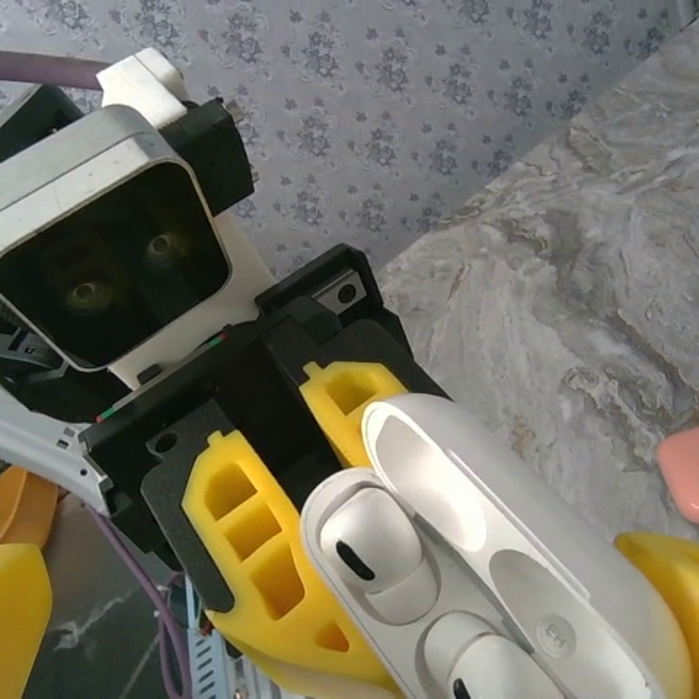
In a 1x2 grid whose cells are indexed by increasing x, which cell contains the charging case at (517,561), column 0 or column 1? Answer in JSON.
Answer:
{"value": "column 1"}
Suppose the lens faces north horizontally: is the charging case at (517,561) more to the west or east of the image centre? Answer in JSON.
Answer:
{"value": "east"}
